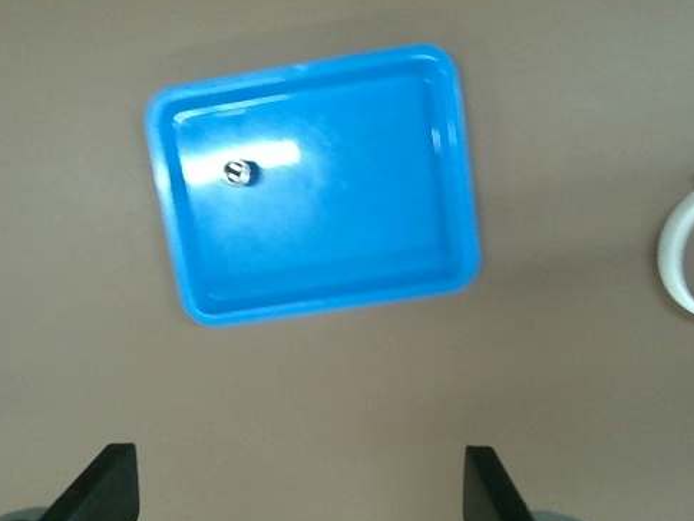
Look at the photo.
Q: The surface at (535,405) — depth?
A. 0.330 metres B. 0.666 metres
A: B. 0.666 metres
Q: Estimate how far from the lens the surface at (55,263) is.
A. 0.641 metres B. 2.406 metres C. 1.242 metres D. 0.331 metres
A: A. 0.641 metres
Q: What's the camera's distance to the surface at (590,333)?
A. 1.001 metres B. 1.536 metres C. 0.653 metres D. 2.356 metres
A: C. 0.653 metres
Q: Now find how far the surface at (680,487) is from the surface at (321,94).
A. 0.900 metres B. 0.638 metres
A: B. 0.638 metres
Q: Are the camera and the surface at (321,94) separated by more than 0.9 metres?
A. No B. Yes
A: A. No
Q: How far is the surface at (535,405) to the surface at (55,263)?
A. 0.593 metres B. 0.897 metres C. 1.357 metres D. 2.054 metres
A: A. 0.593 metres
